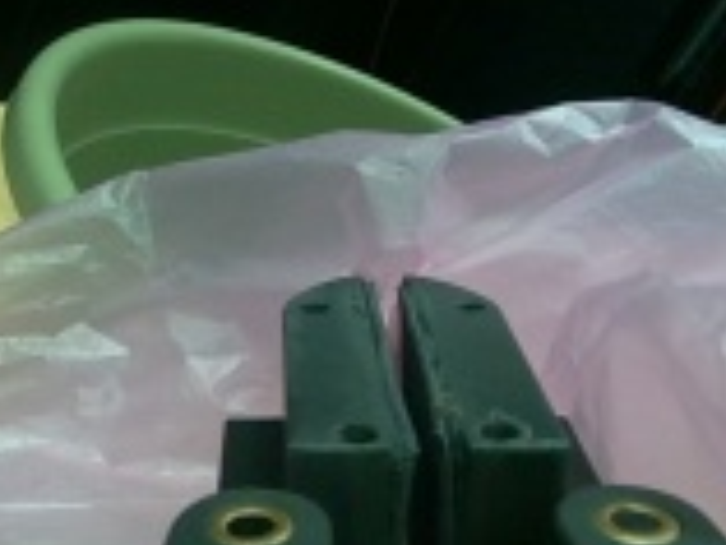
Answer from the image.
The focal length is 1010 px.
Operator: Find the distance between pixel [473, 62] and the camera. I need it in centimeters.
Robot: Roughly 160.1 centimeters from the viewpoint.
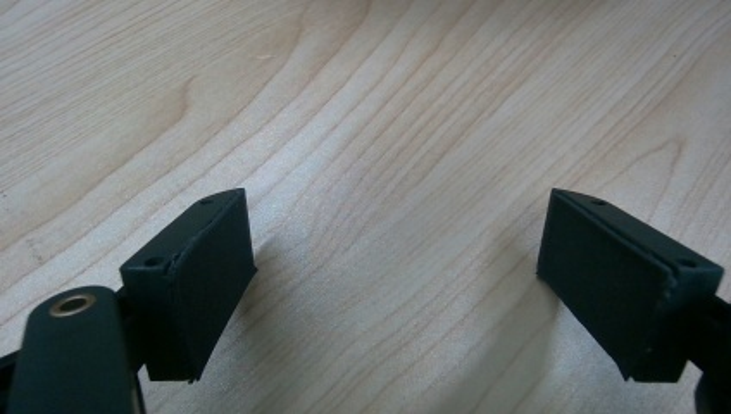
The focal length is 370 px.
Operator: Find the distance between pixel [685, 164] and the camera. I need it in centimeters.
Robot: Roughly 11.7 centimeters from the viewpoint.
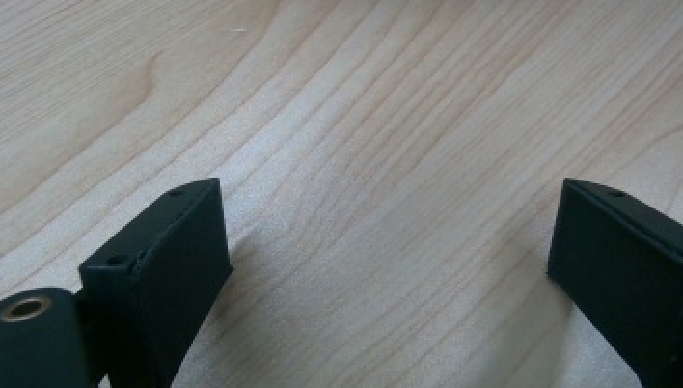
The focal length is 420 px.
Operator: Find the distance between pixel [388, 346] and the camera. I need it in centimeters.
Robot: Roughly 9.5 centimeters from the viewpoint.
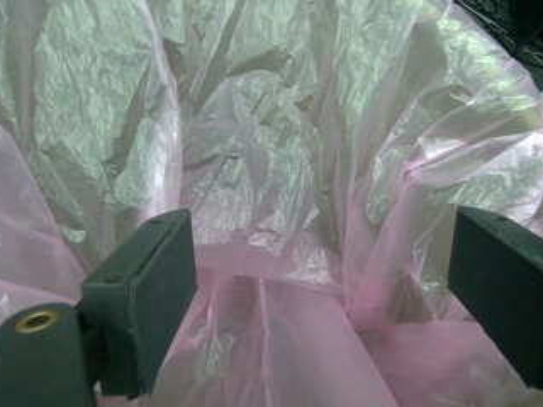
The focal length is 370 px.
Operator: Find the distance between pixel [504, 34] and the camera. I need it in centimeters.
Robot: Roughly 155.3 centimeters from the viewpoint.
